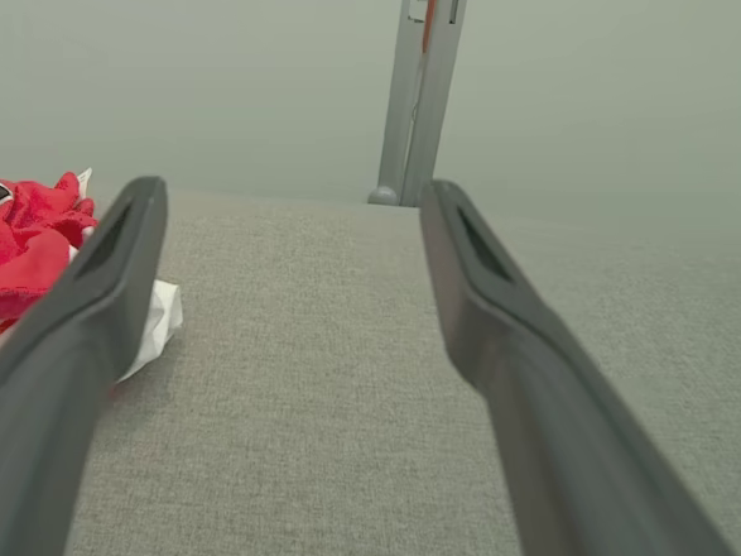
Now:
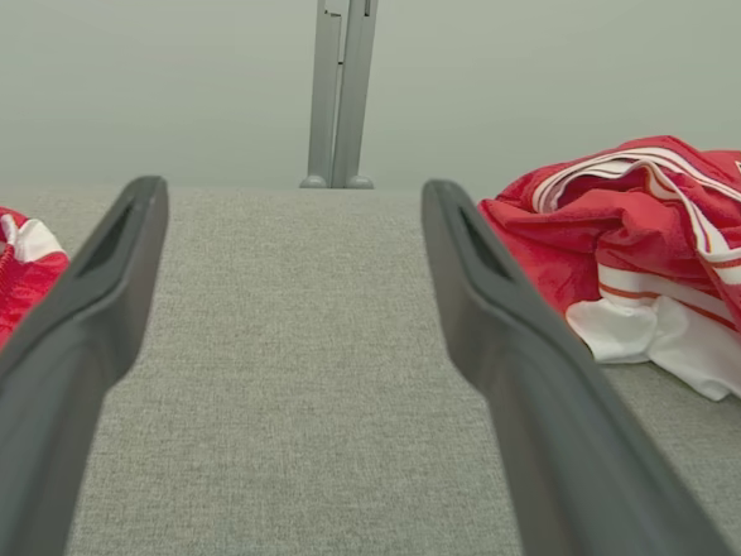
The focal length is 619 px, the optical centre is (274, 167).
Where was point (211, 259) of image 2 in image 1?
[293, 284]
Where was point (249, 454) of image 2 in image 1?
[344, 518]
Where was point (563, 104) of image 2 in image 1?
[657, 127]
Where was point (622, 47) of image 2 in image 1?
[727, 69]
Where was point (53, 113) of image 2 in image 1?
[122, 110]
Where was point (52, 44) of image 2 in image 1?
[125, 41]
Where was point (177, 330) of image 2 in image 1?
[260, 364]
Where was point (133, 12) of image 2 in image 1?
[208, 11]
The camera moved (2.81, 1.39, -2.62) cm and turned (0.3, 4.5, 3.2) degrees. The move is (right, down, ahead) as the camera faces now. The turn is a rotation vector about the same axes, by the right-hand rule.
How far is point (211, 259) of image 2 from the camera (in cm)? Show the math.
Match in image 1: (293, 284)
Lens distortion: small
Corrected for the turn = (293, 284) rotated by (-0.3, -4.5, -3.2) degrees = (251, 288)
Parallax in x = 251 − 211 = 40 px
Pixels from centre = 251 − 274 = -23 px
Depth = (focal length × move right − pixels from centre × move ahead) ÷ parallax = (619 × 2.81 − (-23) × (-2.62)) ÷ 40 = (1739.39 − 60.26) ÷ 40 = 1679.13 ÷ 40 = 42.0 cm
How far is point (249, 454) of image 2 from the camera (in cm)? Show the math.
Match in image 1: (344, 518)
Lens distortion: small
Corrected for the turn = (344, 518) rotated by (-0.3, -4.5, -3.2) degrees = (315, 517)
Parallax in x = 315 − 249 = 66 px
Pixels from centre = 315 − 274 = 41 px
Depth = (focal length × move right − pixels from centre × move ahead) ÷ parallax = (619 × 2.81 − 41 × (-2.62)) ÷ 66 = (1739.39 − (-107.42)) ÷ 66 = 1846.81 ÷ 66 = 28.0 cm
